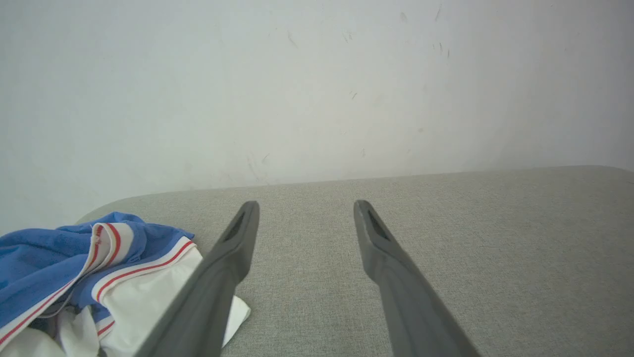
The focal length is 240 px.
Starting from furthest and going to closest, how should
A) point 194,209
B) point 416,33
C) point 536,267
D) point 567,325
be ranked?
point 416,33 > point 194,209 > point 536,267 > point 567,325

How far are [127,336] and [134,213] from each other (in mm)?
247

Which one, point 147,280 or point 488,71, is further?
point 488,71

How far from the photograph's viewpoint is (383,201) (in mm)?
365

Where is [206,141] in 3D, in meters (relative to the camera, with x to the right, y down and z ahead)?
(-0.232, -0.067, 0.527)

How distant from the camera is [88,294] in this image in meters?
0.203

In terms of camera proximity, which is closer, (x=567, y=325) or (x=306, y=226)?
(x=567, y=325)

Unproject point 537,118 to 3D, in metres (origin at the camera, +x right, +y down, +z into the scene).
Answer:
(0.506, -0.123, 0.538)

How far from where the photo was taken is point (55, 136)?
498mm

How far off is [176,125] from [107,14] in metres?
0.212

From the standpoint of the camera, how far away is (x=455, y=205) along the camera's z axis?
1.139 ft

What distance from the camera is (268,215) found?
348 mm

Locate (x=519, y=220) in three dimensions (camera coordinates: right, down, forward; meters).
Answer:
(0.266, 0.063, 0.310)

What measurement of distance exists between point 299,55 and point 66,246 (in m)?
0.423

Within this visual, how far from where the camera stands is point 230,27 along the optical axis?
1.371ft

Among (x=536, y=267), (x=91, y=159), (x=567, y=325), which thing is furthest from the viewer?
(x=91, y=159)

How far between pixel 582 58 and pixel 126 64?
902 mm

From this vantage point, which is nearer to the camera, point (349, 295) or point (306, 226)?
point (349, 295)

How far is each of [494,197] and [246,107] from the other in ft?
1.505

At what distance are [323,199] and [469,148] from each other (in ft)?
1.345

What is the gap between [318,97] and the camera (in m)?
0.490

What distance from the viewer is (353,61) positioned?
0.457 metres

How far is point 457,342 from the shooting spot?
4.9 centimetres
